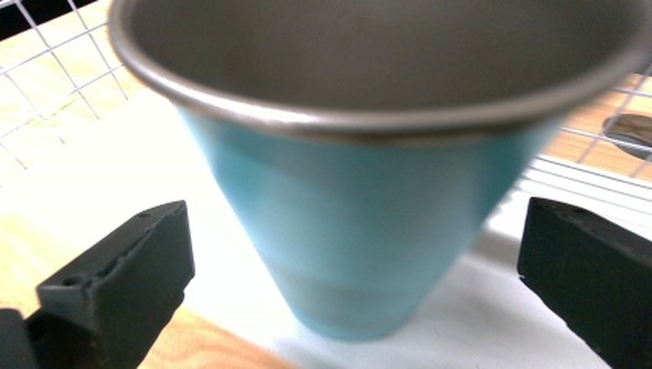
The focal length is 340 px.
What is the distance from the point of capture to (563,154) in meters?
0.216

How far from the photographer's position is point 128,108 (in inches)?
9.77

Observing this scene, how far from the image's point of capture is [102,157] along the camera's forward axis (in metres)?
0.214

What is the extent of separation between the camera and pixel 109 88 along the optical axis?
0.272 meters

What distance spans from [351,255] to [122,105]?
0.258 meters

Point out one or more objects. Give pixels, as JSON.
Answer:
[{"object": "blue cup", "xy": [362, 216]}]

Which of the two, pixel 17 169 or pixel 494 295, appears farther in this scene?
pixel 17 169

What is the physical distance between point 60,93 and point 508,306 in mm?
348

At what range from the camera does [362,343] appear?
0.138 metres

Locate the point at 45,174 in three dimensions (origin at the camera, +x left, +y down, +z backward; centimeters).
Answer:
(17.3, -0.6, -20.5)

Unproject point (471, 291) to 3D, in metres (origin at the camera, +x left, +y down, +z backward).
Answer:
(-0.067, 0.049, -0.152)

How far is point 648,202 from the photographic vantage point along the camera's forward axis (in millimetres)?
186

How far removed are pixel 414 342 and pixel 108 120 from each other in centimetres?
24.4

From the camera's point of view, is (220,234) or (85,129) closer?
(220,234)

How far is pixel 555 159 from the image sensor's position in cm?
20.9

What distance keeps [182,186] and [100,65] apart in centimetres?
19.0

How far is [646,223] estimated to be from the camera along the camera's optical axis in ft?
0.578

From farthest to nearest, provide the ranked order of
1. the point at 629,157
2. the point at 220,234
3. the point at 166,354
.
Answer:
the point at 629,157 → the point at 220,234 → the point at 166,354
